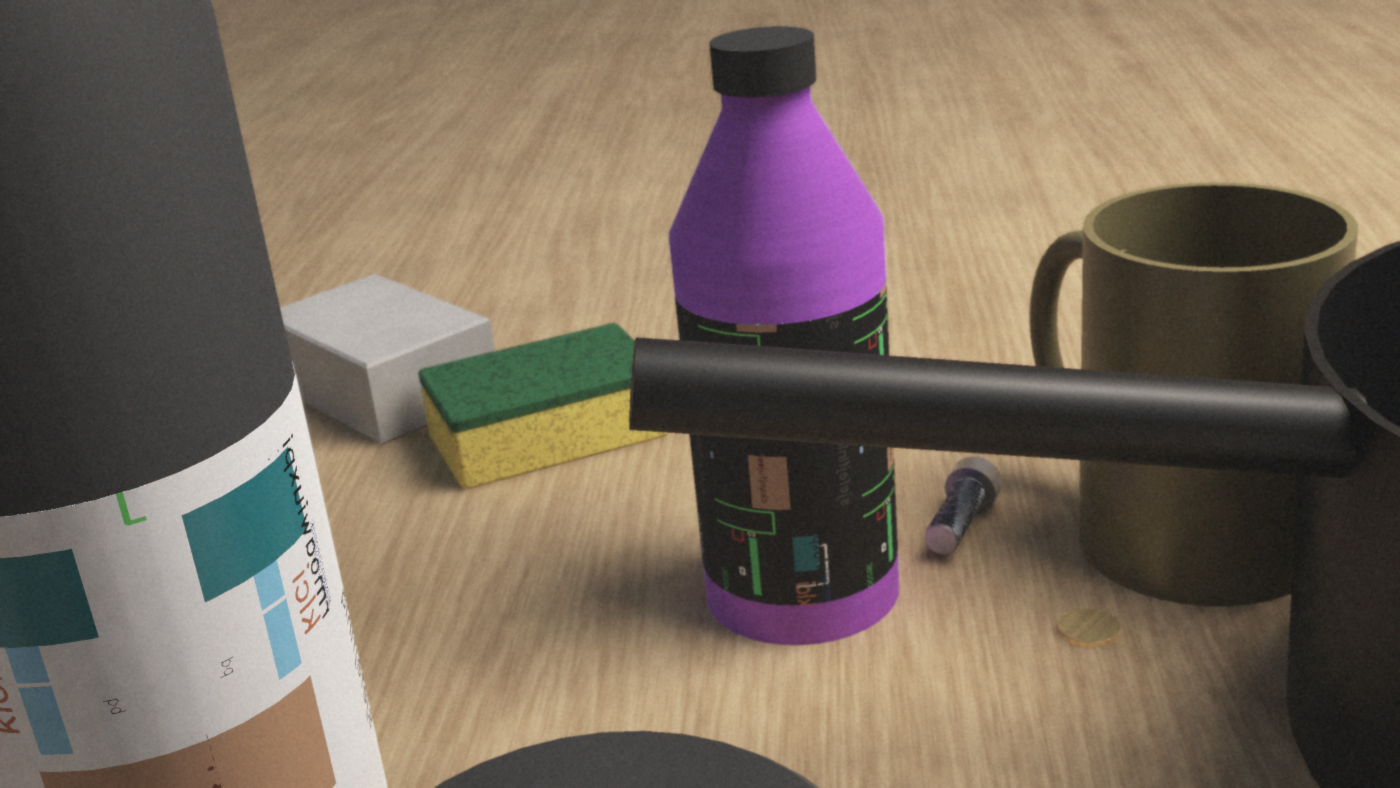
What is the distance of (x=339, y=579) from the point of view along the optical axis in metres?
0.352

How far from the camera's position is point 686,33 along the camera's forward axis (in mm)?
1314

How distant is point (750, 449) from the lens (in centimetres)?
46.7

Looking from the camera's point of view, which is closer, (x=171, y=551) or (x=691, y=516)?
(x=171, y=551)

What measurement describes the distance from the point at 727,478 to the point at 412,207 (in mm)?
522

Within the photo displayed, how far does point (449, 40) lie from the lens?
1376 millimetres

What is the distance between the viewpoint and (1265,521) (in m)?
0.480

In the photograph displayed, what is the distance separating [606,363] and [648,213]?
11.02 inches

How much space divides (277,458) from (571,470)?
0.991 feet

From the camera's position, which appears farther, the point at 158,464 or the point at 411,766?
the point at 411,766

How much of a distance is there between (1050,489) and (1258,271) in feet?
0.480

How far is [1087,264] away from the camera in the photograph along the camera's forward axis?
48.3 centimetres

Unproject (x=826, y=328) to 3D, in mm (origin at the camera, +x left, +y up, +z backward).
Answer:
(-36, 19, -450)

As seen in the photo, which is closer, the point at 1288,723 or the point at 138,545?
the point at 138,545

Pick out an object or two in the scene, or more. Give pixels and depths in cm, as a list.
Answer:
- block [376, 351]: 64.9 cm
- coin [1088, 627]: 48.5 cm

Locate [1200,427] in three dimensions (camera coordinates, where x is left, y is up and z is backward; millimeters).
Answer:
(-116, -8, -360)

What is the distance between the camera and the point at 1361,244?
29.68 inches

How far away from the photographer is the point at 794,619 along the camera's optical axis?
1.609 feet
